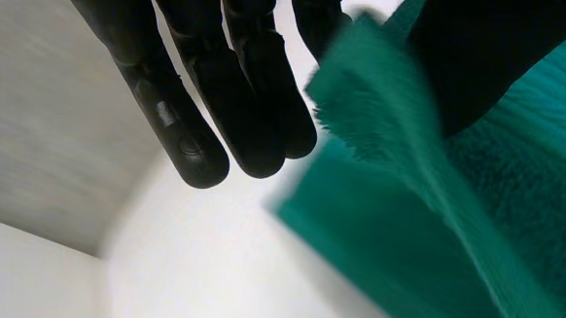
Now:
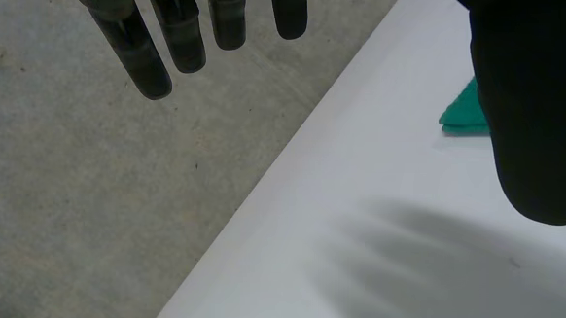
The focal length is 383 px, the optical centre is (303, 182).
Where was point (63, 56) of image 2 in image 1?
out of view
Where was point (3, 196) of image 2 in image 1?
out of view
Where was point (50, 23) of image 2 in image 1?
out of view
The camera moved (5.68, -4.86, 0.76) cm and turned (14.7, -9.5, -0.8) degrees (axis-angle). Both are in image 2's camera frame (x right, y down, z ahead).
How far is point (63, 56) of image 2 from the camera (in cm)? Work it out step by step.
Match in image 1: out of view, so can't triangulate
Depth ≈ 55.0 cm
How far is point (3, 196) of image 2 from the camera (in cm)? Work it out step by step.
Match in image 1: out of view, so can't triangulate
Depth ≈ 54.5 cm
